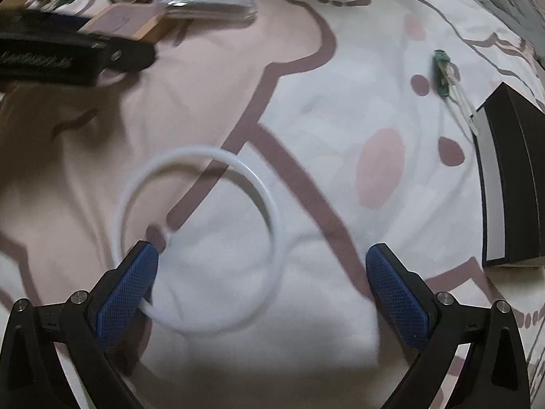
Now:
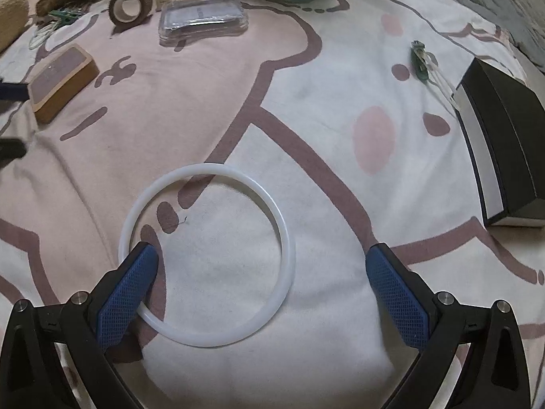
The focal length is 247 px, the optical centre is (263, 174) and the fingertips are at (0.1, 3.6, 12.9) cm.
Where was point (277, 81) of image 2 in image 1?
[281, 91]
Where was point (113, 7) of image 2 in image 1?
out of view
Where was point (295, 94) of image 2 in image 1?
[300, 107]
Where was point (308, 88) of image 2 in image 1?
[315, 100]
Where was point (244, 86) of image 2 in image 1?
[243, 95]
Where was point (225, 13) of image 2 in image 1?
out of view
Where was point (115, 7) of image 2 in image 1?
out of view
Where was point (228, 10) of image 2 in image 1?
out of view
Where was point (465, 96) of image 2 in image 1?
[485, 122]
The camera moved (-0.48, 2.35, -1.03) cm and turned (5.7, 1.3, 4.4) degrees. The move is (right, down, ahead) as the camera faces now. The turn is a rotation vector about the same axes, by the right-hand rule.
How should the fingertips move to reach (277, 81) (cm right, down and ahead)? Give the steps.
Match in image 1: (281, 91)
Lens distortion: small
With the camera's turn undone = (281, 91) rotated by (-5.7, -1.3, -4.4) degrees = (270, 117)
Disparity in y = 117 − 81 = 36 px
Pixels from centre = 117 − 174 = -57 px
Depth = (focal length × move down − pixels from centre × move ahead) ÷ disparity = (247 × 2.35 − (-57) × (-1.03)) ÷ 36 = (580.45 − 58.71) ÷ 36 = 521.74 ÷ 36 = 14.5 cm
Right of the camera ≈ 0.8 cm
Down from the camera ≈ -5.7 cm
Offset = (right, down, depth) − fingertips = (0.8, -5.7, 14.5) − (0.1, 3.6, 12.9) = (0.7, -9.3, 1.6) cm
Between the fingers? no
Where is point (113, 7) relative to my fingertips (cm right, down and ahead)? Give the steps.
Match in image 1: out of view, so can't triangulate
Depth ≈ 15.8 cm
Right of the camera ≈ -14.0 cm
Down from the camera ≈ -15.5 cm
Offset = (right, down, depth) − fingertips = (-14.0, -15.5, 15.8) − (0.1, 3.6, 12.9) = (-14.1, -19.1, 2.9) cm
Between the fingers? no
